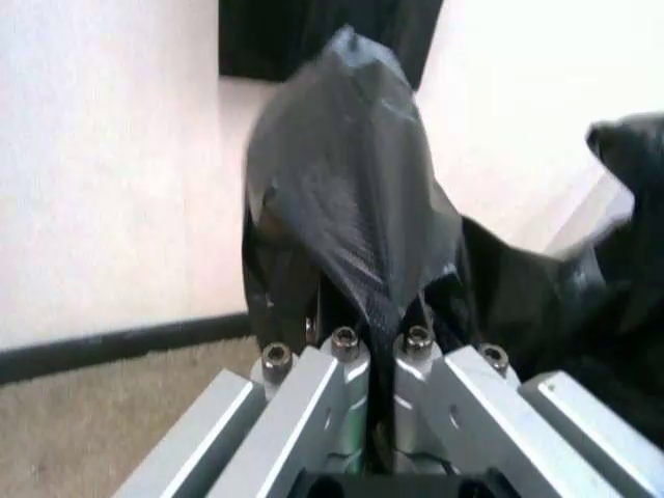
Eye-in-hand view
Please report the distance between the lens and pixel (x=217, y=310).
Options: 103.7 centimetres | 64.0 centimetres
64.0 centimetres
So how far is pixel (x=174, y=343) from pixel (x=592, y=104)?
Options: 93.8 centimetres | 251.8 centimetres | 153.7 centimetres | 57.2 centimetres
93.8 centimetres
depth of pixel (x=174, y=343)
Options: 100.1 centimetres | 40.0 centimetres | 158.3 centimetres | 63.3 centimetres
63.3 centimetres
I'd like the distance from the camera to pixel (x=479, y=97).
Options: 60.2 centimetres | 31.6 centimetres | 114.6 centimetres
60.2 centimetres
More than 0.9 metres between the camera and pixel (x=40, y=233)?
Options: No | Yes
No
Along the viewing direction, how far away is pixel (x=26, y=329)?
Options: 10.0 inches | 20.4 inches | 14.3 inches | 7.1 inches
20.4 inches
